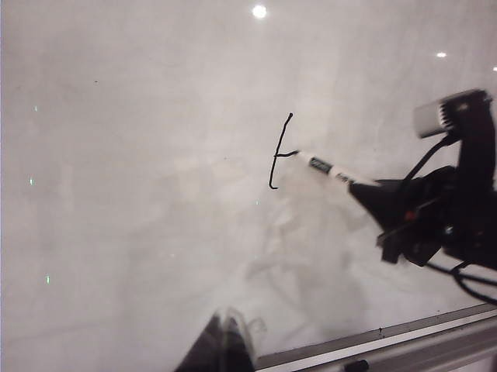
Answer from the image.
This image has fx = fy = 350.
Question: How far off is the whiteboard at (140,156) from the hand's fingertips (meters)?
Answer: 0.270 m.

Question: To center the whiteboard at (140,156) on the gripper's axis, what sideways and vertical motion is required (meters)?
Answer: Left by 0.102 m and down by 0.058 m.

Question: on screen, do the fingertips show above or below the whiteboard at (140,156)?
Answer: Below.

